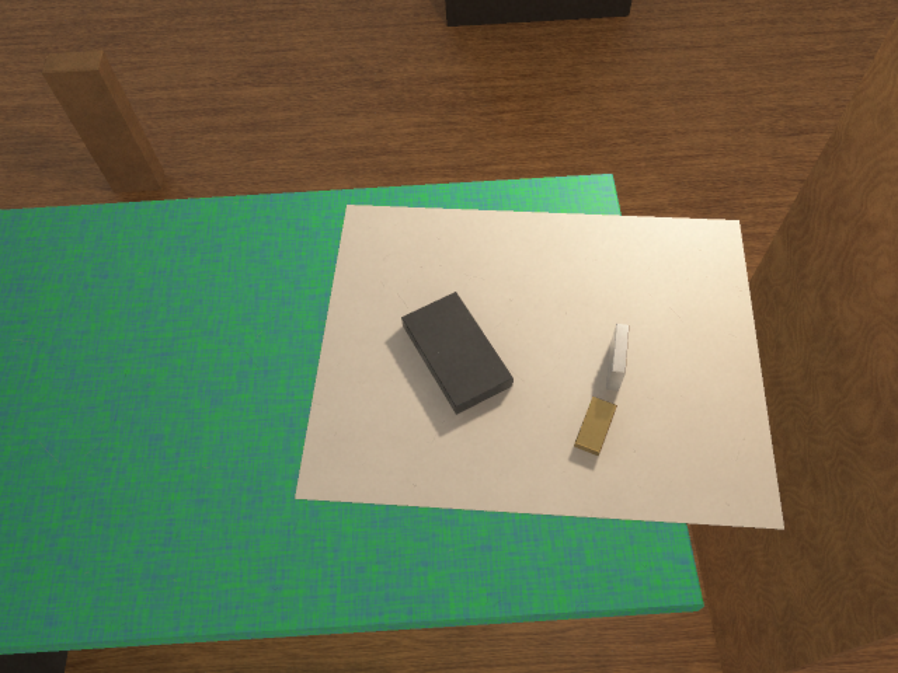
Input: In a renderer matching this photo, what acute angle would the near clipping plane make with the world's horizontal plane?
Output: 30 degrees.
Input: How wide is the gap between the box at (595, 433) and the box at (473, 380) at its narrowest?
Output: 8.8 centimetres.
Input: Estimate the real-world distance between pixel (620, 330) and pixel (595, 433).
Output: 12.0 centimetres.
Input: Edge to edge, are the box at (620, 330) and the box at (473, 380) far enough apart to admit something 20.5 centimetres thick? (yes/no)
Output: No.
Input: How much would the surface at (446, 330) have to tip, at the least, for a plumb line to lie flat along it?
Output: 90 degrees.
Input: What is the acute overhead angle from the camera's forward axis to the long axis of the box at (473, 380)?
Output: 26 degrees.
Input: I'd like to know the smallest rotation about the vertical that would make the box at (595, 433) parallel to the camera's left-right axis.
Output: 66 degrees.
